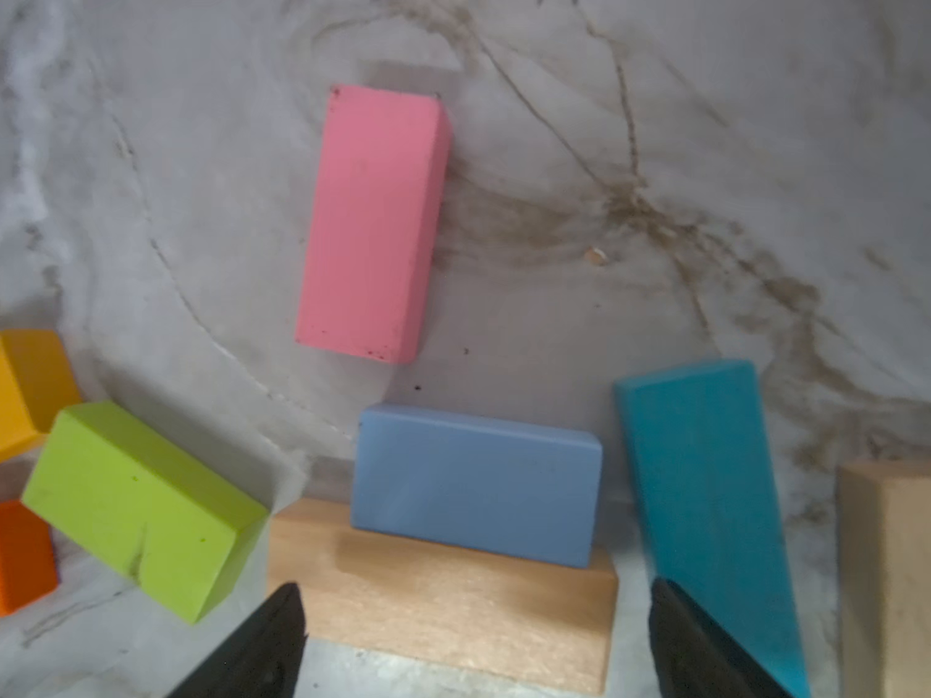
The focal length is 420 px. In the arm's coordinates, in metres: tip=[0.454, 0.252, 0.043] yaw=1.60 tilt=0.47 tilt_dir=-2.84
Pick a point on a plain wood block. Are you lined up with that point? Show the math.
Plain wood block: at (440, 609)
Where the gripper would land: (486, 587)
Gap right in the picture ≈ -0.011 m
Gap up in the picture ≈ -0.007 m
Picture right, in the arm's axes = (cos(yaw), sin(yaw)) = (cos(1.60), sin(1.60)) = (-0.029, 1.000)
Picture up, in the arm's axes = (-sin(yaw), cos(yaw)) = (-1.000, -0.029)
Move = gap right · picture right + gap up · picture up = -0.011 · (-0.029, 1.000) + (-0.007) · (-1.000, -0.029) = (0.007, -0.011) m
Target = tip + move = (0.454, 0.252) + (0.007, -0.011) = (0.461, 0.241) m
Distance to move = √(0.007² + (-0.011)²) = 0.013 m
Lined up (within 0.02 m)? 0.013 < 0.02, so yes
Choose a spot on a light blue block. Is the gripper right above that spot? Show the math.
Light blue block: at (476, 484)
Where the gripper would land: (486, 587)
Gap right in the picture ≈ -0.002 m
Gap up in the picture ≈ 0.024 m
Picture right, in the arm's axes = (cos(yaw), sin(yaw)) = (cos(1.60), sin(1.60)) = (-0.029, 1.000)
Picture up, in the arm's axes = (-sin(yaw), cos(yaw)) = (-1.000, -0.029)
Move = gap right · picture right + gap up · picture up = -0.002 · (-0.029, 1.000) + 0.024 · (-1.000, -0.029) = (-0.024, -0.003) m
Target = tip + move = (0.454, 0.252) + (-0.024, -0.003) = (0.430, 0.249) m
Distance to move = √((-0.024)² + (-0.003)²) = 0.024 m
Lined up (within 0.02 m)? 0.024 ≥ 0.02, so no
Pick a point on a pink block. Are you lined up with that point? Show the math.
Pink block: at (374, 223)
Where the gripper would land: (486, 587)
Gap right in the picture ≈ -0.028 m
Gap up in the picture ≈ 0.083 m
Picture right, in the arm's axes = (cos(yaw), sin(yaw)) = (cos(1.60), sin(1.60)) = (-0.029, 1.000)
Picture up, in the arm's axes = (-sin(yaw), cos(yaw)) = (-1.000, -0.029)
Move = gap right · picture right + gap up · picture up = -0.028 · (-0.029, 1.000) + 0.083 · (-1.000, -0.029) = (-0.082, -0.030) m
Target = tip + move = (0.454, 0.252) + (-0.082, -0.030) = (0.372, 0.222) m
Distance to move = √((-0.082)² + (-0.030)²) = 0.087 m
Lined up (within 0.02 m)? 0.087 ≥ 0.02, so no
